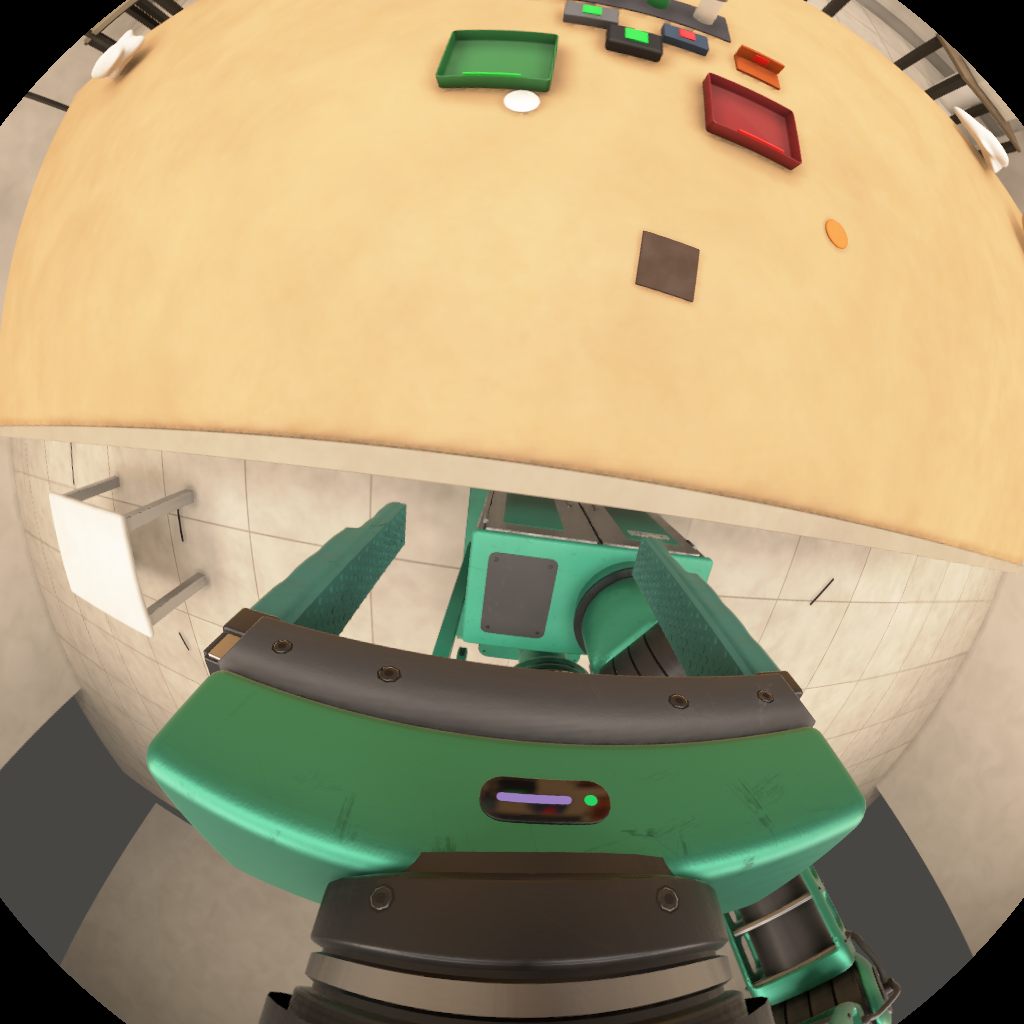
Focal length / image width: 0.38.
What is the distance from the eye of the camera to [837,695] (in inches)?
67.21

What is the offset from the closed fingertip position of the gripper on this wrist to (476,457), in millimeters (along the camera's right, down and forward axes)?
(-54, -89, 308)

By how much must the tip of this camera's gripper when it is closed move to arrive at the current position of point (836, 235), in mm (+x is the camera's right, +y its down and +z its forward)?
(573, -509, 177)

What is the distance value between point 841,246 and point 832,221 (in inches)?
1.98

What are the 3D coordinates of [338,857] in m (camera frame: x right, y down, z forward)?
(-0.022, 0.044, 0.032)

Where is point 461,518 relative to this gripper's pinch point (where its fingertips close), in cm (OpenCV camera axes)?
(-18.8, 0.8, 117.5)

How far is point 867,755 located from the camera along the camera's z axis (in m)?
2.03

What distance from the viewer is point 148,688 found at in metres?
1.87

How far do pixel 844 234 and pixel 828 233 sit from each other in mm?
50

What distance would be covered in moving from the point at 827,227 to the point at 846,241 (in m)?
0.05

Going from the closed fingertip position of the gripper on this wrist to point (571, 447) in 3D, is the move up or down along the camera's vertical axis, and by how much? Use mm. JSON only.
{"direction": "up", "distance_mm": 105}

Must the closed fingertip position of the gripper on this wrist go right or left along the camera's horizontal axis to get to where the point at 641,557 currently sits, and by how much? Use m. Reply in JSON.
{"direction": "right", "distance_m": 0.064}

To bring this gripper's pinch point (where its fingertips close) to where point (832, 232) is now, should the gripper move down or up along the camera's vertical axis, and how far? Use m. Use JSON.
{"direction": "up", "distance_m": 0.511}

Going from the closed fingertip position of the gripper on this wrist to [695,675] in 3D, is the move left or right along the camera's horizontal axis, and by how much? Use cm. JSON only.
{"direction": "right", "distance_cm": 6.0}

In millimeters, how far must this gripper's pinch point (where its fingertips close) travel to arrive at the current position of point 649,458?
383

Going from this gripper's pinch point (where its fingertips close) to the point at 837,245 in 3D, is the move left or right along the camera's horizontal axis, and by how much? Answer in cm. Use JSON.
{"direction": "right", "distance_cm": 57.1}

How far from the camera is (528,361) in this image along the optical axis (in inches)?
19.34

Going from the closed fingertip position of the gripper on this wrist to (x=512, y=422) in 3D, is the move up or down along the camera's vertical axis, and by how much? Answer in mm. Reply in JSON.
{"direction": "up", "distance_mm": 137}

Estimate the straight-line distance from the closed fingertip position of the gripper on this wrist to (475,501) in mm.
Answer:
1012

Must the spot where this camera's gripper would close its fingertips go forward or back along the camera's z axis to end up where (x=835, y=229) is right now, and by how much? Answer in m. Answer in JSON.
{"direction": "forward", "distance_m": 0.173}
